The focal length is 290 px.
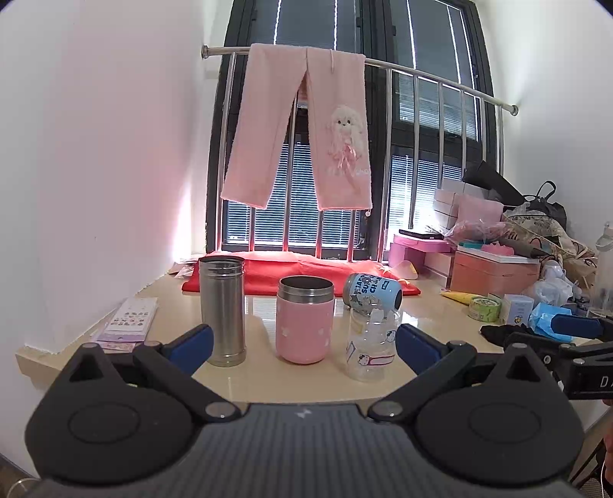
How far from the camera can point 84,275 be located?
395 millimetres

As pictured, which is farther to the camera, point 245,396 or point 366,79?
point 366,79

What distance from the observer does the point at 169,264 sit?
883 mm

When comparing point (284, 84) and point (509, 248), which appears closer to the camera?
point (509, 248)

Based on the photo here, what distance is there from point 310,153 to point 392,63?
2.206 feet

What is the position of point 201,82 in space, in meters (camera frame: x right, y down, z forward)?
(-0.441, -0.730, 0.977)

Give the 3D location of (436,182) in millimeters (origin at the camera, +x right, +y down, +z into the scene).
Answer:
(580, -330, 1153)

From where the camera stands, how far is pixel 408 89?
109.8cm

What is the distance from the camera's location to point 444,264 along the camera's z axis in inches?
34.97

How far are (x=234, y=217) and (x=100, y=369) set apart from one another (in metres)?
1.14

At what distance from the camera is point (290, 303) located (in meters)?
0.37

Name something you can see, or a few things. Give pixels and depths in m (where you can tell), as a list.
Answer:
- pink cup (304, 320): 0.368 m
- steel tumbler (222, 310): 0.357 m
- clear plastic jar (370, 344)
- sticker sheet (128, 318): 0.467 m

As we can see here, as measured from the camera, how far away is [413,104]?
109.6cm

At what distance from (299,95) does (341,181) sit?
15.20 inches

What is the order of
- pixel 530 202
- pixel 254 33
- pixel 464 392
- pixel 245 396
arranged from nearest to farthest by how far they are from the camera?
pixel 464 392 < pixel 245 396 < pixel 530 202 < pixel 254 33

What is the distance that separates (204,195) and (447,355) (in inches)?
46.35

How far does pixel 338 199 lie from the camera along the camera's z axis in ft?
3.30

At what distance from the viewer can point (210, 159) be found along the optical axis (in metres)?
1.09
